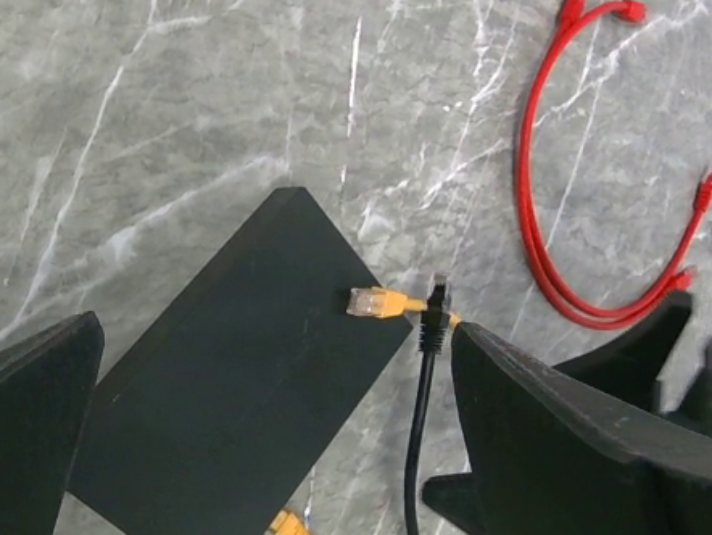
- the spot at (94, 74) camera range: 24.8 centimetres
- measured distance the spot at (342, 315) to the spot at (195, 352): 7.5 centimetres
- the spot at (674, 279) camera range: 52.5 centimetres
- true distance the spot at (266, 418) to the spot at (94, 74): 16.4 centimetres
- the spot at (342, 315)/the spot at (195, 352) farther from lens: the spot at (342, 315)
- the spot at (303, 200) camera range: 28.4 centimetres
